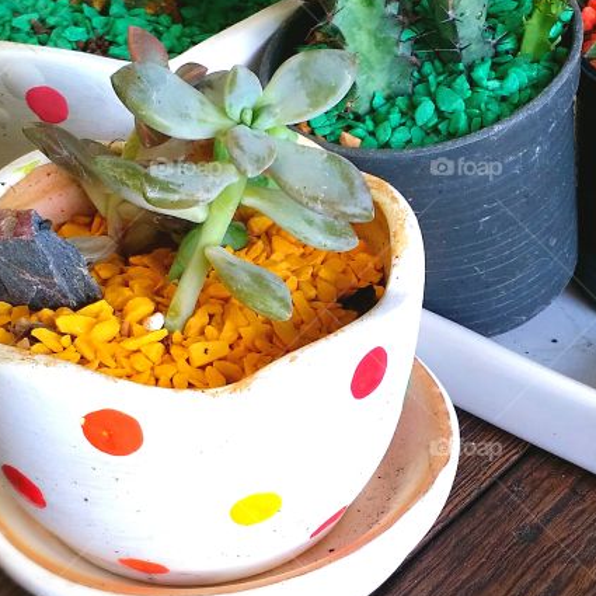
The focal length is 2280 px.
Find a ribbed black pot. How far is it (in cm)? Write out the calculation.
Location: (483, 192)
Edges: (317, 2), (536, 310)
Apparent span = sqrt((536 - 317)**2 + (310 - 2)**2) = 378 px
True span ~ 8.5 cm
Distance = focal length * true span / apparent span = 2280 * 8.5 / 378 = 51.3 cm
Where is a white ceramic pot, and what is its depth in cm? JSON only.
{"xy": [183, 442], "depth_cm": 43.6}
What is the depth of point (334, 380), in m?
0.44
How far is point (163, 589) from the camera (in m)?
0.47
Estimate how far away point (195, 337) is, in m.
0.46
